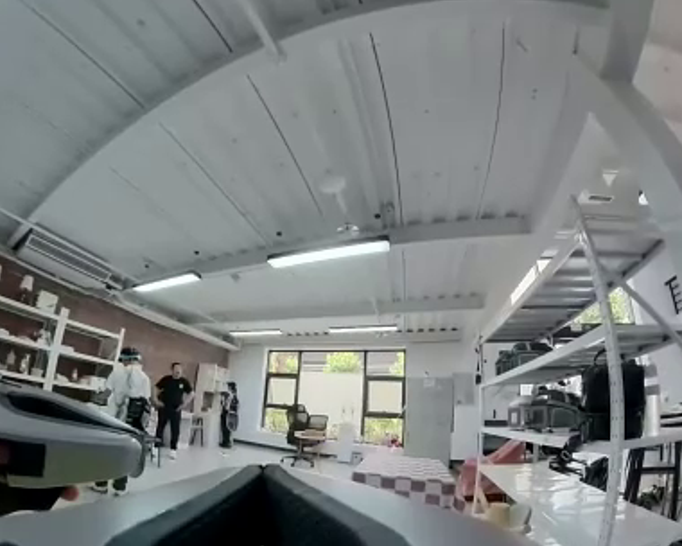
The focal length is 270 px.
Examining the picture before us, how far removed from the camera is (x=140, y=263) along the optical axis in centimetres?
327.0

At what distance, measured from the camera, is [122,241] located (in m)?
2.776

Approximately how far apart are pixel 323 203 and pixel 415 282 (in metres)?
2.041

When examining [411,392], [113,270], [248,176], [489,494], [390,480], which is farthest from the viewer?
[411,392]

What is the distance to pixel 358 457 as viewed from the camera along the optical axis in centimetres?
460.8

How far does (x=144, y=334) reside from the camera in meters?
4.069

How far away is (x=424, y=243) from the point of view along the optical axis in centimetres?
280.1

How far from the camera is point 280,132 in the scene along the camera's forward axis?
74.89 inches

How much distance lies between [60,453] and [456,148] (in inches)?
96.71

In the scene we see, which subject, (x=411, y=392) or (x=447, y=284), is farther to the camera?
(x=411, y=392)

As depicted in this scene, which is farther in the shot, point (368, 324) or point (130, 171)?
point (368, 324)

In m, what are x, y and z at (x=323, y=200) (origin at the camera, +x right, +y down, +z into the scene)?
(-0.144, -0.673, 2.573)

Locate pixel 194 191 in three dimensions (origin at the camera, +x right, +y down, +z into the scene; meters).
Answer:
(-1.296, -0.815, 2.295)

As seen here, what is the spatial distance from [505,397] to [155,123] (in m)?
6.828

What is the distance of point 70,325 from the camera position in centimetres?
255.4

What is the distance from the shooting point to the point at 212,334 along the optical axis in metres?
5.048

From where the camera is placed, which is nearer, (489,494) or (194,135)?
(194,135)

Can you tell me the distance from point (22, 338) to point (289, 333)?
4380 millimetres

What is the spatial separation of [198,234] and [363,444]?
185.60 inches

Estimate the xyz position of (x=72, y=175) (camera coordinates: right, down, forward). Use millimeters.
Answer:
(-2071, -962, 1556)

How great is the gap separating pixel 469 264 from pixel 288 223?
2.328m

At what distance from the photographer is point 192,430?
4.129 m

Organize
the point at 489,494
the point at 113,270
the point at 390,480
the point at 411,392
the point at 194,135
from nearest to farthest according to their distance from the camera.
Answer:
the point at 390,480, the point at 194,135, the point at 489,494, the point at 113,270, the point at 411,392
